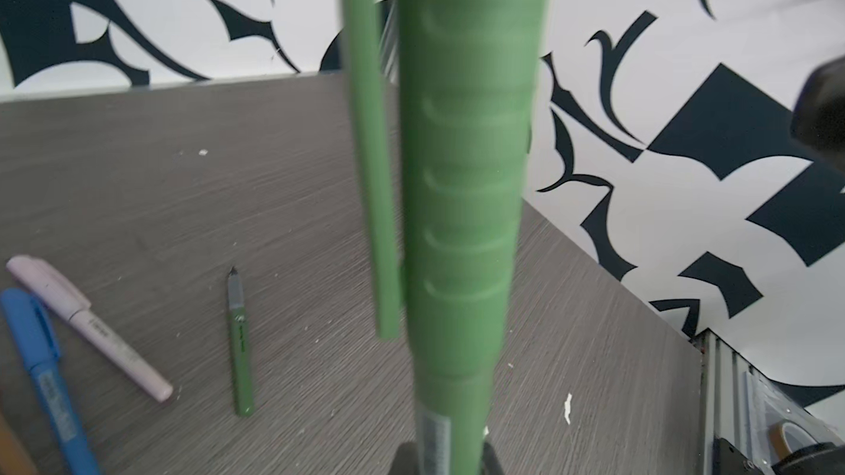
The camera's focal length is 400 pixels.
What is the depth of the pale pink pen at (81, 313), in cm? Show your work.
Physical size: about 14.2 cm
Edges: (16, 255), (171, 394)
Apparent size = sqrt((171 - 16)^2 + (394 - 255)^2) = 208 px
Distance from the camera = focal length * physical size / apparent size = 400 * 14.2 / 208 = 27.3 cm
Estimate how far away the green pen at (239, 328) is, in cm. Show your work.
Physical size: about 12.2 cm
Edges: (235, 268), (245, 416)
Apparent size = sqrt((245 - 235)^2 + (416 - 268)^2) = 148 px
Distance from the camera = focal length * physical size / apparent size = 400 * 12.2 / 148 = 33.0 cm
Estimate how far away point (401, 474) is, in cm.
8.1
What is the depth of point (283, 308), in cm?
34.9
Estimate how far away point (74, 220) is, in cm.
31.8
